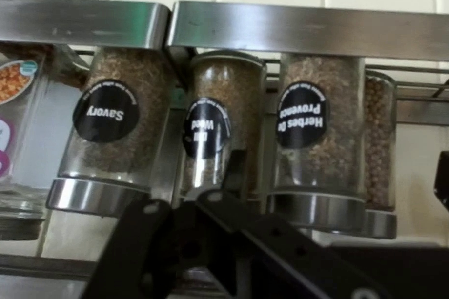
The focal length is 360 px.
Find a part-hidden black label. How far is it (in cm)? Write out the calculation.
Pixel: (106, 112)
Endpoints: (73, 111), (139, 111)
Size in the image = 139 - 73 = 66 px
Real size ≈ 3.0 cm
Depth = focal length * real size / size in the image = 360 * 3.0 / 66 = 16.4 cm
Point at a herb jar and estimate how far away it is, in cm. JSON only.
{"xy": [124, 103], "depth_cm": 17.0}
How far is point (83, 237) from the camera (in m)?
0.227
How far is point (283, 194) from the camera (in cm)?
15.7
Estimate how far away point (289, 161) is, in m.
0.158
